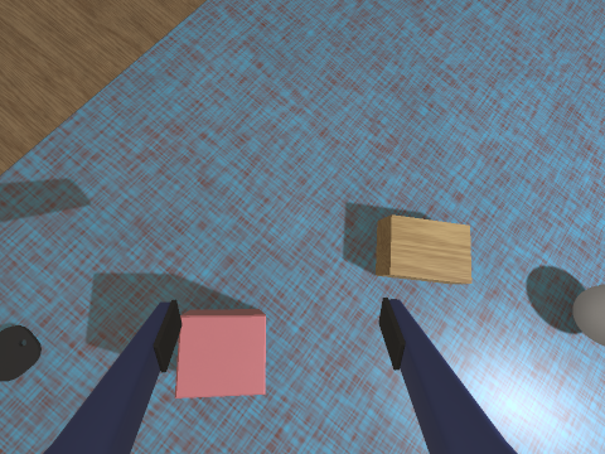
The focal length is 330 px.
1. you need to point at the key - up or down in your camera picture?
Down
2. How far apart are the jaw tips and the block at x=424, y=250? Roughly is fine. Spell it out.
Fourteen centimetres
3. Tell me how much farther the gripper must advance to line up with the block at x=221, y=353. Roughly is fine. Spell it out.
Three centimetres
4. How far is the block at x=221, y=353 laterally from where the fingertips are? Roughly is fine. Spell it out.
Left by three centimetres
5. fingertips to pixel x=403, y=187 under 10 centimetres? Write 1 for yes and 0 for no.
0
